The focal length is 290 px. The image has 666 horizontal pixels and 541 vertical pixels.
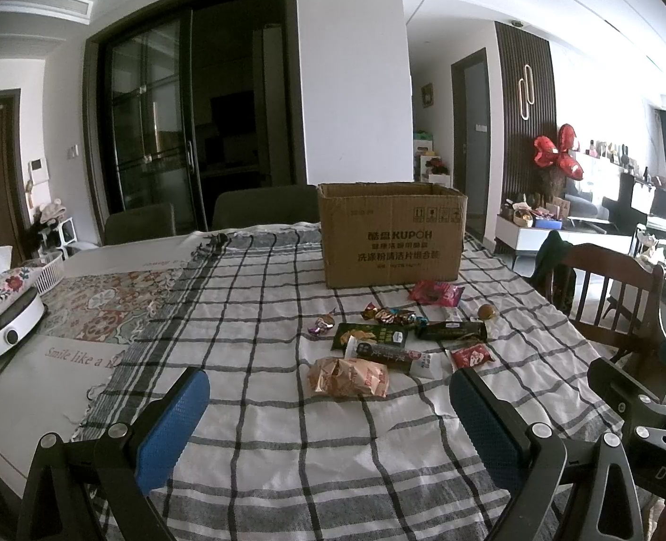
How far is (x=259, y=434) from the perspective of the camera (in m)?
0.23

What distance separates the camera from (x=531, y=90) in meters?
1.79

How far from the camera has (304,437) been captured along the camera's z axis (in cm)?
22.4

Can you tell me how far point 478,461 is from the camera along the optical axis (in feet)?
0.59

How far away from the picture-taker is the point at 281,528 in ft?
0.47

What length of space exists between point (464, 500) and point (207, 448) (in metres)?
0.22

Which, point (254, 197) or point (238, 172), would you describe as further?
point (238, 172)

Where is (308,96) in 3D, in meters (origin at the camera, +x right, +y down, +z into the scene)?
(-0.125, -0.930, 1.360)

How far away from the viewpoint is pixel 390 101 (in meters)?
1.38

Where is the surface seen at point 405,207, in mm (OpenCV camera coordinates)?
(107, -94, 417)

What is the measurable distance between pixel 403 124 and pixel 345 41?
587 mm

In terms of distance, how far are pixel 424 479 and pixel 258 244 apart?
634 millimetres

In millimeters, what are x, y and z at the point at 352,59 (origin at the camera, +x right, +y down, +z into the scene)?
(108, -1141, 1277)

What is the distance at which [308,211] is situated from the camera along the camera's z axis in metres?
0.91

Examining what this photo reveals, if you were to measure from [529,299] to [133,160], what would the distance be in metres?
2.19

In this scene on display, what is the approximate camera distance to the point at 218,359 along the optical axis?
1.059 ft

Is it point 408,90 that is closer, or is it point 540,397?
point 540,397

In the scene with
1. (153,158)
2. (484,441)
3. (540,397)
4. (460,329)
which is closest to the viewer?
(484,441)

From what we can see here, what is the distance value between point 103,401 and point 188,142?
1709mm

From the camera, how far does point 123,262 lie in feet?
2.26

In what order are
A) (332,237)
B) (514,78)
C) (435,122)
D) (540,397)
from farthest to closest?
(435,122) → (514,78) → (332,237) → (540,397)

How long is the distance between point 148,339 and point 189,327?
70 mm

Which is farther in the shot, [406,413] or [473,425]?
[406,413]
